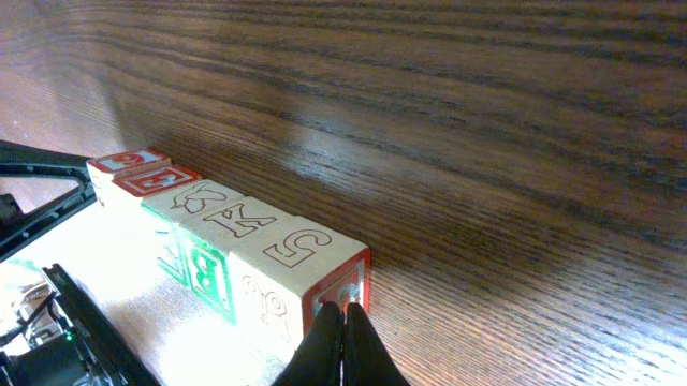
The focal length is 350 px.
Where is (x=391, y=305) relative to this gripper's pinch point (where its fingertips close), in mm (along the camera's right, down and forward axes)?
(16, 1, 14)

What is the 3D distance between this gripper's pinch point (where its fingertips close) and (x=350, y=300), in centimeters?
1.0

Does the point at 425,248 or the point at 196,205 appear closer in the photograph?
the point at 425,248

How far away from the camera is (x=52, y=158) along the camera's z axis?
0.17 m

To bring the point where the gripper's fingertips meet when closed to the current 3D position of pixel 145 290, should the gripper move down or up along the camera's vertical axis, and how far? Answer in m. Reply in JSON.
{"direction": "down", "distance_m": 0.045}

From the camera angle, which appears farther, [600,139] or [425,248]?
[425,248]

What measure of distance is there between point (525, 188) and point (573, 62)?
2.5cm

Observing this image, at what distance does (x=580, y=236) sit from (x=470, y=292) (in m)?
0.03

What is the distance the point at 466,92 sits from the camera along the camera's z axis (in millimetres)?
75

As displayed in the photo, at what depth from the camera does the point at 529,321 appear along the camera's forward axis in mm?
81

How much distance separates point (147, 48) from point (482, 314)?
172mm

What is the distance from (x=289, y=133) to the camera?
0.11 meters

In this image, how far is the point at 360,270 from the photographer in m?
0.10

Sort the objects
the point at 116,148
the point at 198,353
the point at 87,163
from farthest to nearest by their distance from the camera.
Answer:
the point at 198,353, the point at 116,148, the point at 87,163

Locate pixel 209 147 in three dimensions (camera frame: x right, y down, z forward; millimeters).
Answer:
(-56, -19, 148)

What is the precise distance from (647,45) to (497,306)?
0.06 metres

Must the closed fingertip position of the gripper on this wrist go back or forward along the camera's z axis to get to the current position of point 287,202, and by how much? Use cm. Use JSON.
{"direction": "forward", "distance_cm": 3.1}

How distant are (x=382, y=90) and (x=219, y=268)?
71 millimetres

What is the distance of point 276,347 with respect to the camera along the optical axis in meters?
0.10

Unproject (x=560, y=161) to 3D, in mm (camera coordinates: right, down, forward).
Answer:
(43, -6, 67)

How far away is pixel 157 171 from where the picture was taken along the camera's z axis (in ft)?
0.53

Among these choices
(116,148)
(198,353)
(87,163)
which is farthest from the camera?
(198,353)

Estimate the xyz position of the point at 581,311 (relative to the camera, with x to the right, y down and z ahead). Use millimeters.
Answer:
(51, 25, 73)

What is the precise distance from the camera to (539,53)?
0.06 meters

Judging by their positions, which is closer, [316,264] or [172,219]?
[316,264]

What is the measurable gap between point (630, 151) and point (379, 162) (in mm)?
53

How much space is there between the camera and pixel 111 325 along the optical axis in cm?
42.8
